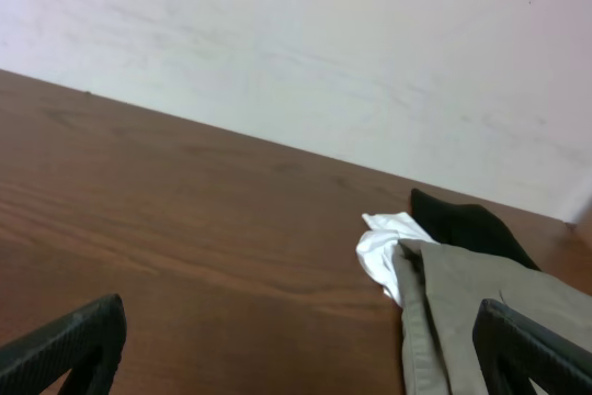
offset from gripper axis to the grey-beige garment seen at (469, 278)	157 mm right; 135 mm down.
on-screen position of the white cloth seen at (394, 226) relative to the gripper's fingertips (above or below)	Above.
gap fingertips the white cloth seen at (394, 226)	392 mm.
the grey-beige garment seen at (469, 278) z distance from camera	329 mm.
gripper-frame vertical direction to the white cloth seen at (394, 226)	Down.
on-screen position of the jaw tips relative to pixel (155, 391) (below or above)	Above.
